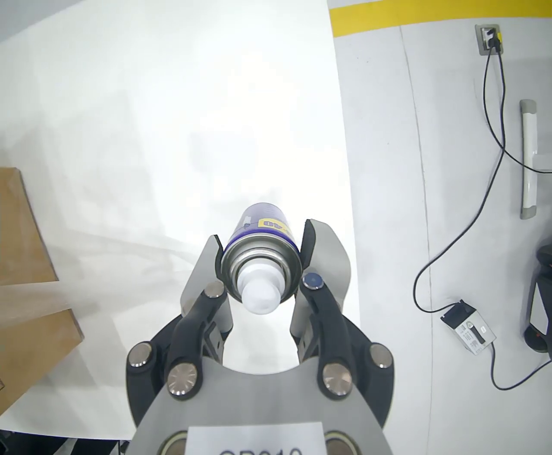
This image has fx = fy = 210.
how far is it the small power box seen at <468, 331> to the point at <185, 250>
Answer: Looks like 112.0 centimetres.
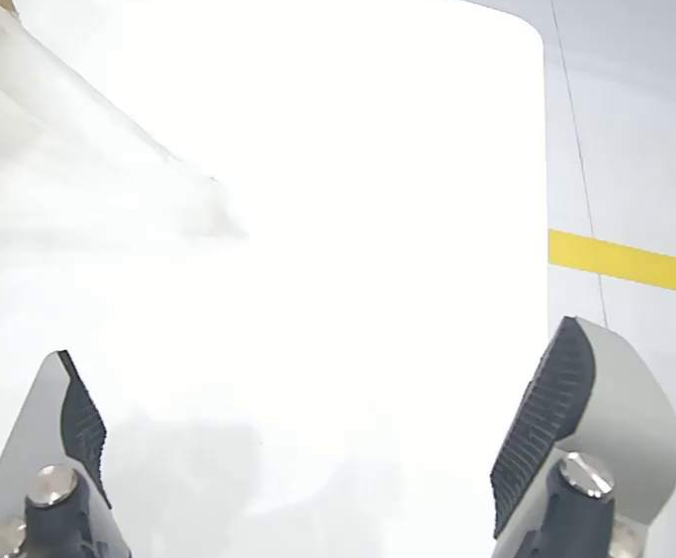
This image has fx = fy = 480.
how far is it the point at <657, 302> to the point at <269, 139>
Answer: Looks like 105.5 centimetres.
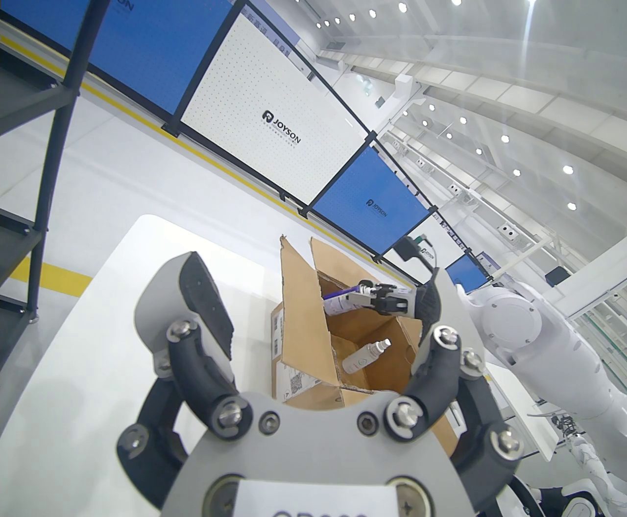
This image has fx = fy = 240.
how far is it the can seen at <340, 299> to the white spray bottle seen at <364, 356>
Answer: Looks like 18.6 centimetres.
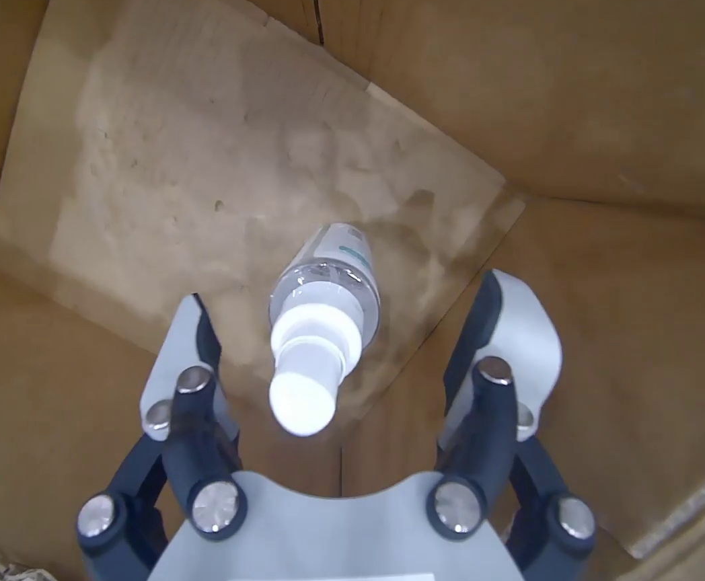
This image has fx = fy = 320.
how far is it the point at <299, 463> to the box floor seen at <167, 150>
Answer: Looks like 21.5 centimetres.
